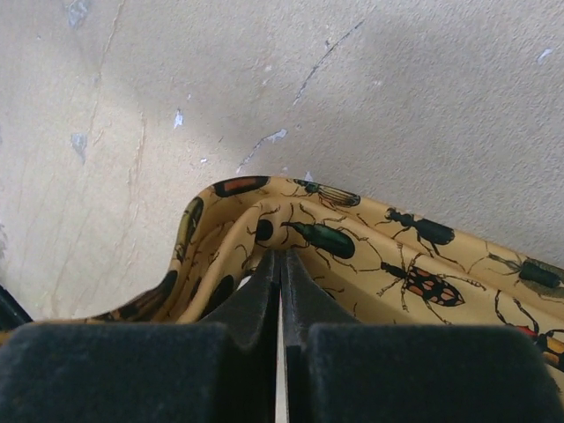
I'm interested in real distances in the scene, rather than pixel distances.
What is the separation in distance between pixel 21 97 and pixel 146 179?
123 millimetres

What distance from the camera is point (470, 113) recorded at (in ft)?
0.367

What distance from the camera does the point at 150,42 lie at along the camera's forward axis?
6.86 inches

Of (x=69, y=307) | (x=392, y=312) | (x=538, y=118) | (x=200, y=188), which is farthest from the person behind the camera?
(x=69, y=307)

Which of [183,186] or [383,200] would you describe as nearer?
[383,200]

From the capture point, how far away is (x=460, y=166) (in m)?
0.116

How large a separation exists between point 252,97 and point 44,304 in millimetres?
257

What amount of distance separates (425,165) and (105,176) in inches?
6.81

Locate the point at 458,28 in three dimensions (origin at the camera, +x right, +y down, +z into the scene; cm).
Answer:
(5.0, -5.2, 10.9)

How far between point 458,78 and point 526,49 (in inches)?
0.69

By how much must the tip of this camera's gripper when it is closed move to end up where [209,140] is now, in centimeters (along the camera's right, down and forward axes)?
(-3.1, -4.9, 1.9)

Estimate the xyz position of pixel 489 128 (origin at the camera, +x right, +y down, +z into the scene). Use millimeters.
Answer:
(60, -24, 110)

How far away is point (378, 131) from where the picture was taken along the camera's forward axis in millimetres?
128

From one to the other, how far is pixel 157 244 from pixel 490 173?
16.0cm

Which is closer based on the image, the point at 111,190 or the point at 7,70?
the point at 111,190

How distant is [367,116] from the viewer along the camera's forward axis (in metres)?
0.128

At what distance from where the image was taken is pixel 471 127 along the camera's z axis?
112 millimetres

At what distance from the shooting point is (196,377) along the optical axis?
0.031m

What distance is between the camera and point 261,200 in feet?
0.467

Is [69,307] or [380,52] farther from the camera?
[69,307]

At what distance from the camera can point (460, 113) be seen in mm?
113

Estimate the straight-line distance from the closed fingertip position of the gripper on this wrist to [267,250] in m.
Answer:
0.010

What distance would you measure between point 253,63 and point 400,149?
0.215 ft

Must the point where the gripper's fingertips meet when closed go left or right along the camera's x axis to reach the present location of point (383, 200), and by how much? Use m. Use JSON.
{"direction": "right", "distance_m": 0.036}

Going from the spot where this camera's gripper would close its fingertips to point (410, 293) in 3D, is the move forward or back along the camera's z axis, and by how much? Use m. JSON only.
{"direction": "back", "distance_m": 0.024}

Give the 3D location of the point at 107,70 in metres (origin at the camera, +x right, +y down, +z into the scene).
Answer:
(-0.089, -0.071, 0.195)

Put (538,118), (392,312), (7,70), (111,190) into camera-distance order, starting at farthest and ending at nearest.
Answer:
(7,70), (111,190), (392,312), (538,118)
